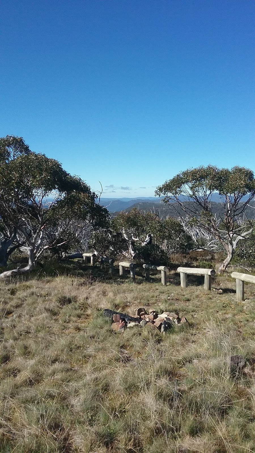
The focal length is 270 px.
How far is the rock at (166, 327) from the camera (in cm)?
535.5
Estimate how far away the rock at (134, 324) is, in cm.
547.3
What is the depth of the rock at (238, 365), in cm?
388.1
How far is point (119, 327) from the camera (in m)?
5.38
